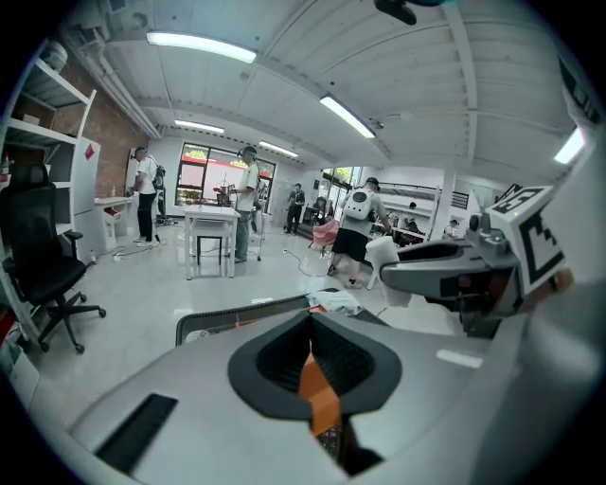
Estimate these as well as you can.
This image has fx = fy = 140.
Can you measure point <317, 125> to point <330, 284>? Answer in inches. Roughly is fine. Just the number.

125

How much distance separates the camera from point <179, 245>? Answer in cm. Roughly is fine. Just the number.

205

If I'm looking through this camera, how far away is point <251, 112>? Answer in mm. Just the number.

2307

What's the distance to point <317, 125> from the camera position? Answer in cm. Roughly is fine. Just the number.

259

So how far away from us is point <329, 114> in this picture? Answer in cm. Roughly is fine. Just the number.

211

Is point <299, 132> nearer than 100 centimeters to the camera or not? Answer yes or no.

no

